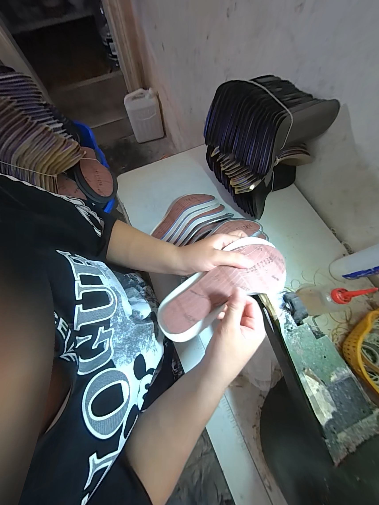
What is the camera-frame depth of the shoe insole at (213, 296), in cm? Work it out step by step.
Edges: (157, 322), (282, 254)
Real span across the view ≈ 22.7 cm
Span in the image = √((282 - 157)² + (322 - 254)²) = 142 px
Focal length ≈ 180 px
Distance = focal length · real span / span in the image = 180 · 22.7 / 142 = 28.8 cm
